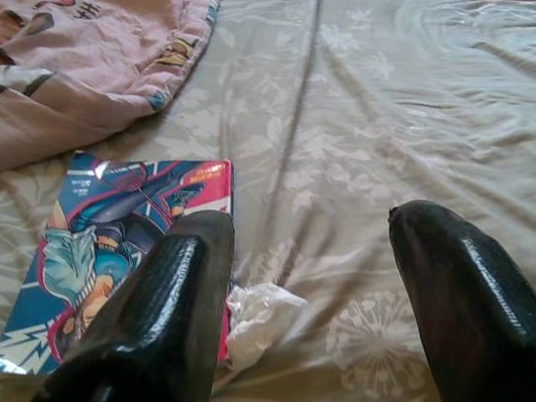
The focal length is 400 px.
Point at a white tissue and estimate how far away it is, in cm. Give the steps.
Position in the image: (263, 309)
Edge pixels: (228, 350), (277, 286)
Size in pixels = √((277 - 228)² + (350 - 286)²) = 81 px
Physical size ≈ 5.3 cm
Distance = focal length × physical size / size in pixels = 400 × 5.3 / 81 = 26.2 cm
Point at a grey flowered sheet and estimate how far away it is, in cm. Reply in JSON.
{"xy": [349, 106], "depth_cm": 48.7}
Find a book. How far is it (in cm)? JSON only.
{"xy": [113, 209], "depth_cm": 34.2}
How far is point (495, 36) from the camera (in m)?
0.645
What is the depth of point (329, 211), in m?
0.367
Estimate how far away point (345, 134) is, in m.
0.450
